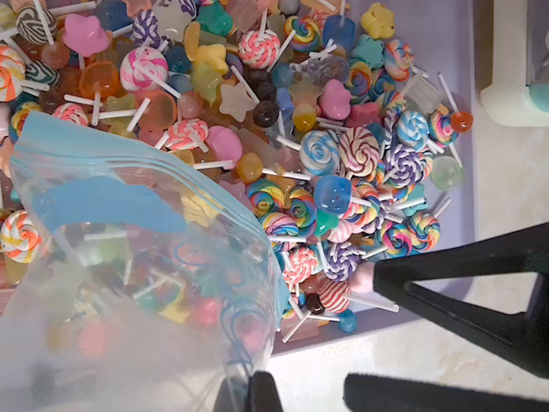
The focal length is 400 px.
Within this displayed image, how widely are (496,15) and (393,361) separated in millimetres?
244

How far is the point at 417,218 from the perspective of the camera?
29.2 cm

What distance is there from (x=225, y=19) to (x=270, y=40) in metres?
0.029

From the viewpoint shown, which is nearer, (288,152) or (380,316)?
(288,152)

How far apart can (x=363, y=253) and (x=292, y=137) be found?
0.295ft

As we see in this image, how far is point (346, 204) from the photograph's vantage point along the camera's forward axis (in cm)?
24.2

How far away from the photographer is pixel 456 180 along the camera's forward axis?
29.8cm

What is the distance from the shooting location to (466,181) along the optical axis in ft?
1.000

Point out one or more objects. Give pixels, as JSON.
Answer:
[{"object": "ziploc bag", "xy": [113, 302]}]

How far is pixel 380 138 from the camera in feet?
0.837

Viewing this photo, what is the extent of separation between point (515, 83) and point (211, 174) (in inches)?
8.29

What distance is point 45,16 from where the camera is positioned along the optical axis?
0.665 ft

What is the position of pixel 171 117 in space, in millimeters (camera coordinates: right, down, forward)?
(-59, -47, 216)

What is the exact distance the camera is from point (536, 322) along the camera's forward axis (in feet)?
0.564

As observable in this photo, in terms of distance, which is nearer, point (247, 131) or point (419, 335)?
point (247, 131)

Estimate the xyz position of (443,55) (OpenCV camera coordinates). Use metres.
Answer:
(0.117, -0.100, 0.285)

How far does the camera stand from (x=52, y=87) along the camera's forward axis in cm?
20.8

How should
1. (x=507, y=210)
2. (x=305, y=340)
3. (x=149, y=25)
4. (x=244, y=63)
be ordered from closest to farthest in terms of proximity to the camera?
(x=149, y=25), (x=244, y=63), (x=305, y=340), (x=507, y=210)
